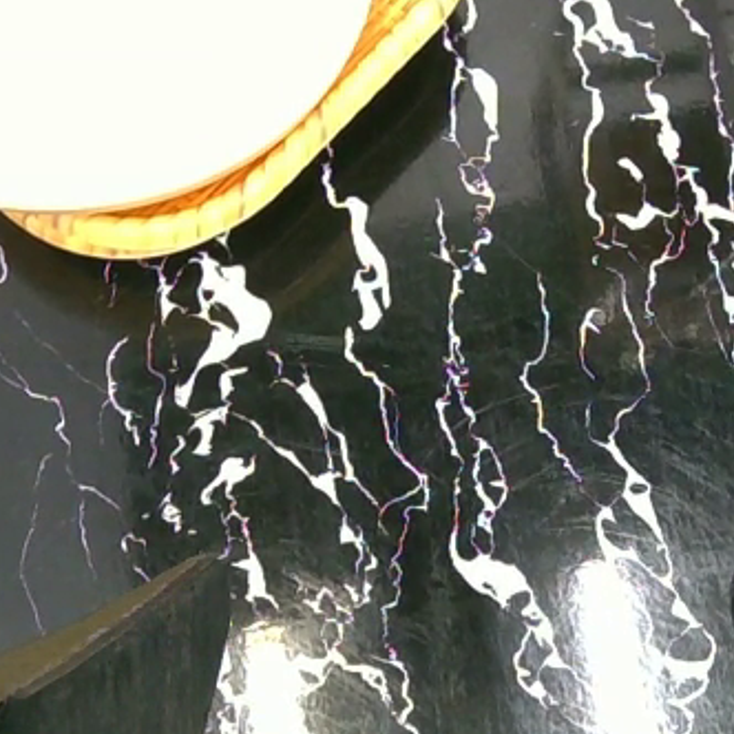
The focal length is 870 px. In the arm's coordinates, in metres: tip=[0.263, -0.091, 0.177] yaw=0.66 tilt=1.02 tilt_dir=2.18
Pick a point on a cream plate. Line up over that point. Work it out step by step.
Cream plate: at (36, 74)
Where the gripper would land: (456, 596)
Offset right in the picture: about -0.142 m
Offset up in the picture: about 0.169 m
Picture right, in the arm's axes = (cos(yaw), sin(yaw)) = (cos(0.66), sin(0.66)) = (0.790, 0.613)
Picture up, in the arm's axes = (-sin(yaw), cos(yaw)) = (-0.613, 0.790)
Move = offset right * picture right + offset up * picture up = -0.142 * (0.790, 0.613) + 0.169 * (-0.613, 0.790) = (-0.216, 0.046) m
Goal = tip + move = (0.263, -0.091) + (-0.216, 0.046) = (0.047, -0.045) m
Length of the move = sqrt((-0.216)^2 + 0.046^2) = 0.221 m
Lined up before the move (within 0.02 m)? 0.221 >= 0.02, so no
